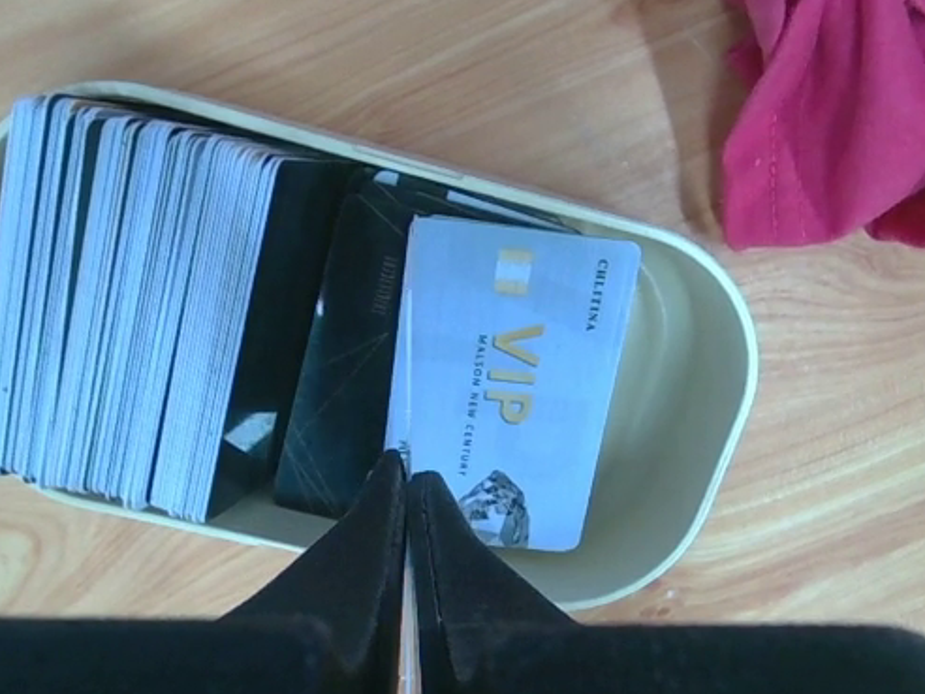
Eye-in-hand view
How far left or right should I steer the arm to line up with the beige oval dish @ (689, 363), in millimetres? 73 mm right
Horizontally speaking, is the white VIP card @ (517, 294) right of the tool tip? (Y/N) Y
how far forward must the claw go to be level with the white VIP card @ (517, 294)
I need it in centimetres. 6.2 cm
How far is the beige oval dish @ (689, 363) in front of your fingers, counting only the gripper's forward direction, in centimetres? 6.4 cm
